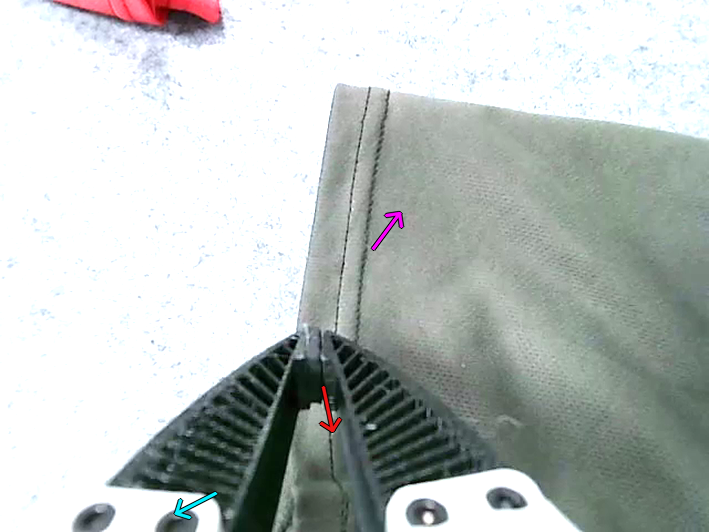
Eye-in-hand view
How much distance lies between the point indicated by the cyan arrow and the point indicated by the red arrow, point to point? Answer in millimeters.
77

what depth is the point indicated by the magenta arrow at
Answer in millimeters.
162

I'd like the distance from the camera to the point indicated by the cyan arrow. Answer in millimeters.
71

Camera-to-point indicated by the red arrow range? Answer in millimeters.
145

